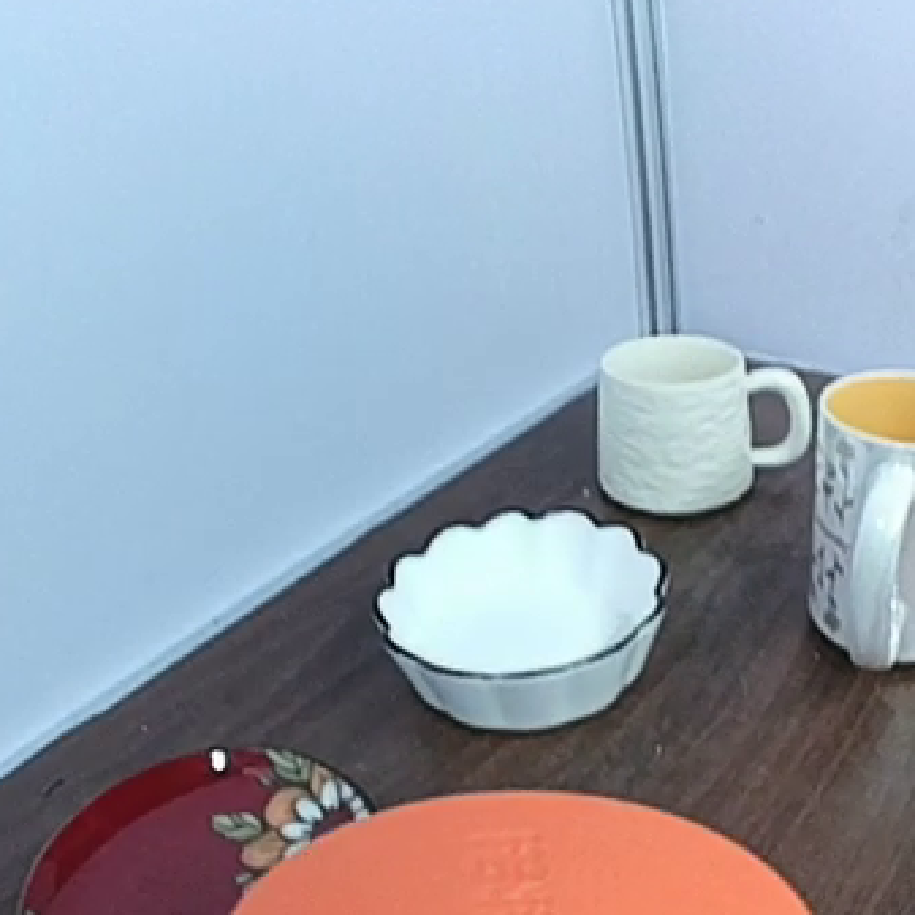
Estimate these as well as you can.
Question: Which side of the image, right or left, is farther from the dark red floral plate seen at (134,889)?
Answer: Right

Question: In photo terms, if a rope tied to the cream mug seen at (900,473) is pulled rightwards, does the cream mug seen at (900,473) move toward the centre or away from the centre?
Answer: Away from the centre

